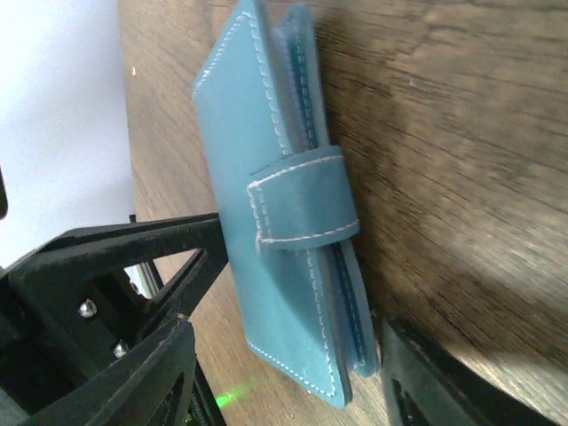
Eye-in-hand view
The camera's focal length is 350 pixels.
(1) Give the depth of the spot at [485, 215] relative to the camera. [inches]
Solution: about 3 in
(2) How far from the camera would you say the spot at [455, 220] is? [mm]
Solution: about 75 mm
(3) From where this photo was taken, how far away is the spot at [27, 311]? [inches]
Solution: about 5 in
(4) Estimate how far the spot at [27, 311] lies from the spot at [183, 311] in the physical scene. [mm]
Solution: about 55 mm
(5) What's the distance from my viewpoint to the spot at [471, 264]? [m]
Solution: about 0.07 m
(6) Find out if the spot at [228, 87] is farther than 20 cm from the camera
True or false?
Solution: false
